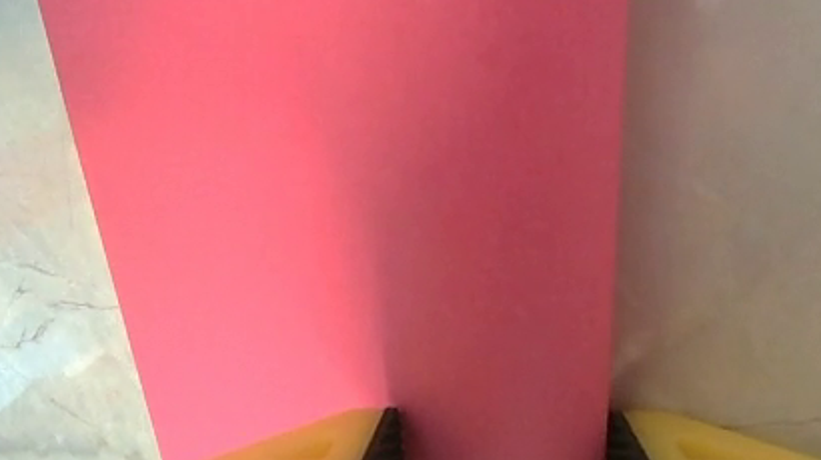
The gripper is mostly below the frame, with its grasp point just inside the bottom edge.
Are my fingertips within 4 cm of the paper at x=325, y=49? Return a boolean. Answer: false
